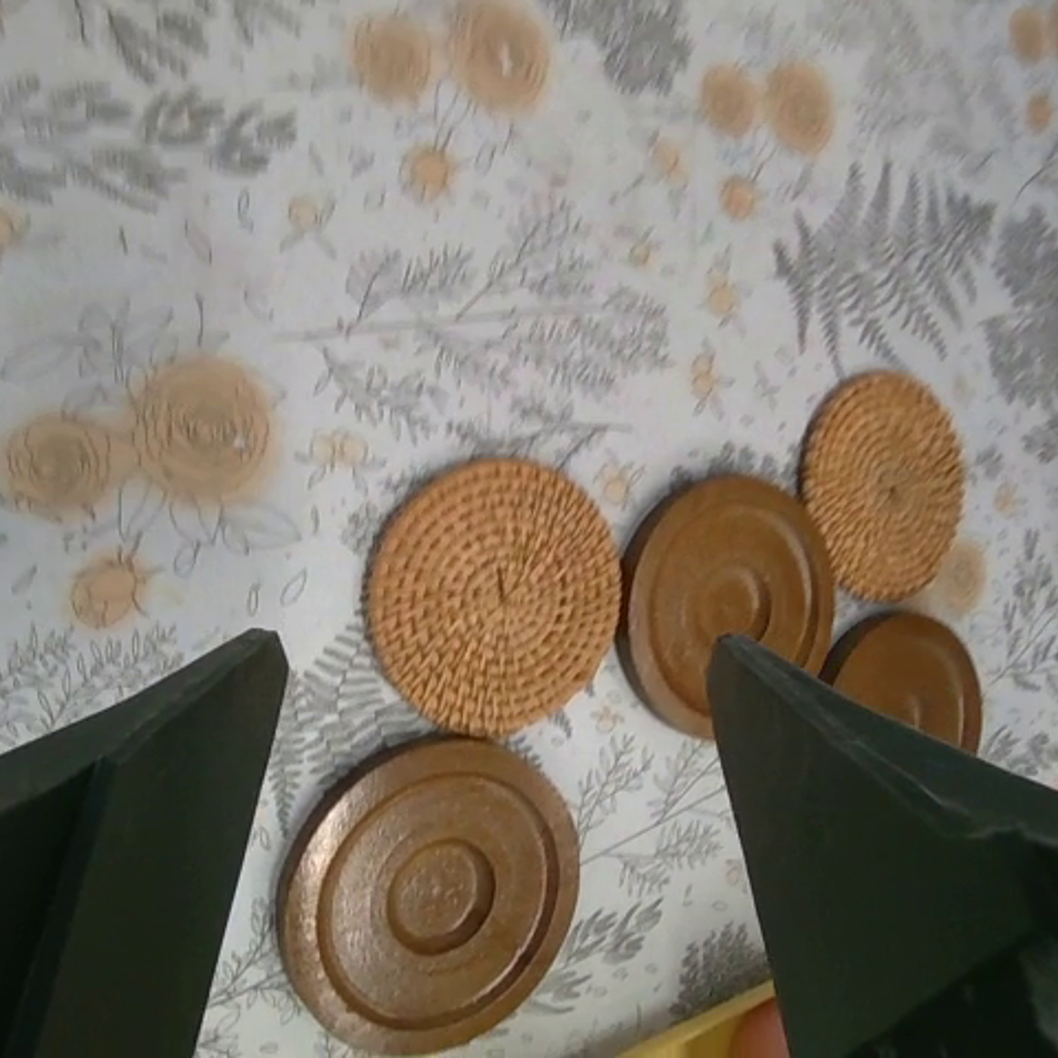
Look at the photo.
i need the depth for the tan woven coaster at pixel (x=497, y=574)
30.4 cm or so.
How far should the jaws open to grab the tan woven coaster at pixel (x=497, y=574)?
I'd say 9.7 cm.
